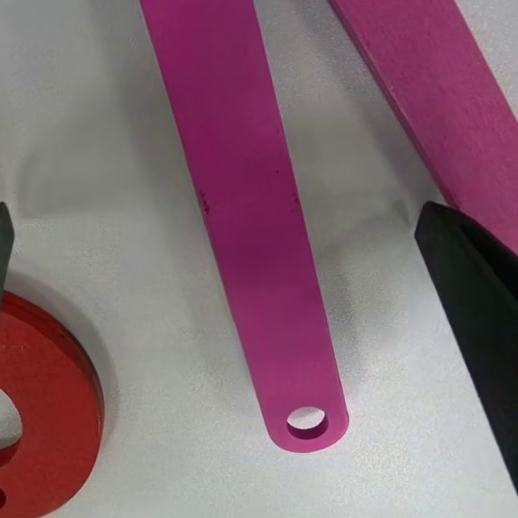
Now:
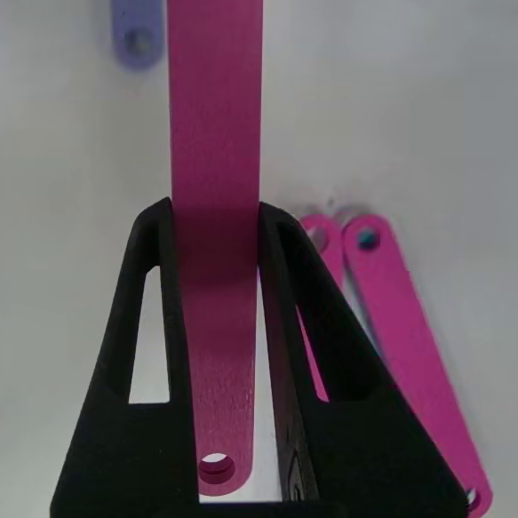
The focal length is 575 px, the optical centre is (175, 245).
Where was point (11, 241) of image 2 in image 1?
out of view
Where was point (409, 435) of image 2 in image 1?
on the gripper
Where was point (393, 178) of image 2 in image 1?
out of view
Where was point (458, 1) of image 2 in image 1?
out of view
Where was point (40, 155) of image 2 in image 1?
out of view
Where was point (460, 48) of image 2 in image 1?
out of view
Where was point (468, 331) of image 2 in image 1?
out of view
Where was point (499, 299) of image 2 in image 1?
out of view
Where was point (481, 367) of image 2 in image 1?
out of view
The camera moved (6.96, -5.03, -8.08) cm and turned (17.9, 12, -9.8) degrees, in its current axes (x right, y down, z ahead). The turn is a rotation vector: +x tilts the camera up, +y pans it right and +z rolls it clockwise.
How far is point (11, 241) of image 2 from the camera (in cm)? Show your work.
Match in image 1: out of view, so can't triangulate
Depth ≈ 20.2 cm
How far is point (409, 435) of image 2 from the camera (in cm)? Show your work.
Match in image 1: it moves with the camera, so can't triangulate
Depth ≈ 7.5 cm
